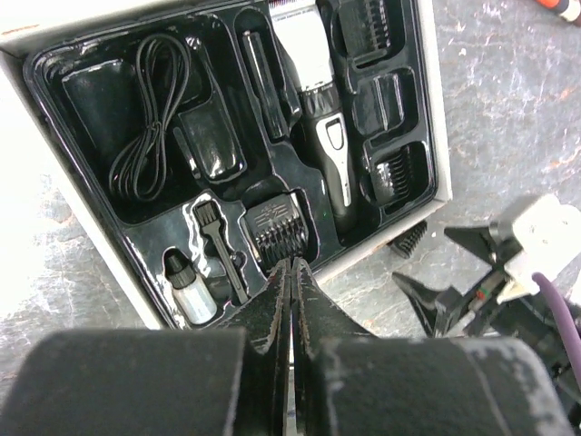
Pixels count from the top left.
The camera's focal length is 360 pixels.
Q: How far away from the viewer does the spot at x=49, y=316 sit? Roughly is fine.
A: 24 centimetres.
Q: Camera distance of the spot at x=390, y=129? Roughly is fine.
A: 29 centimetres.
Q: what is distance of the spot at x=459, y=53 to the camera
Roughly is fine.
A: 37 centimetres.
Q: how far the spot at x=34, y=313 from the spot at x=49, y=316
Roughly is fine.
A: 1 centimetre.
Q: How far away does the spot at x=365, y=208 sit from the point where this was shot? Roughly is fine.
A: 31 centimetres.
